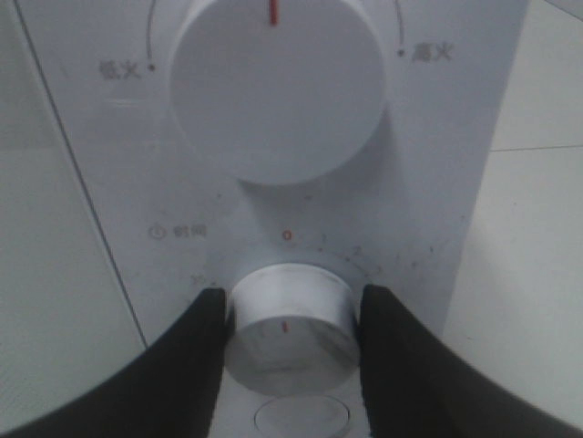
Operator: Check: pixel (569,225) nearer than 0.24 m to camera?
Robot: no
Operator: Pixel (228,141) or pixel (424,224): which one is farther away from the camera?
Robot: pixel (424,224)
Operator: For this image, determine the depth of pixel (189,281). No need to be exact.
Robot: approximately 0.13 m
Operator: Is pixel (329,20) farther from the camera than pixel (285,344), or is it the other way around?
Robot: pixel (285,344)
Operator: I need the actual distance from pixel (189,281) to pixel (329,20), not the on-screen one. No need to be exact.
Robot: approximately 0.08 m
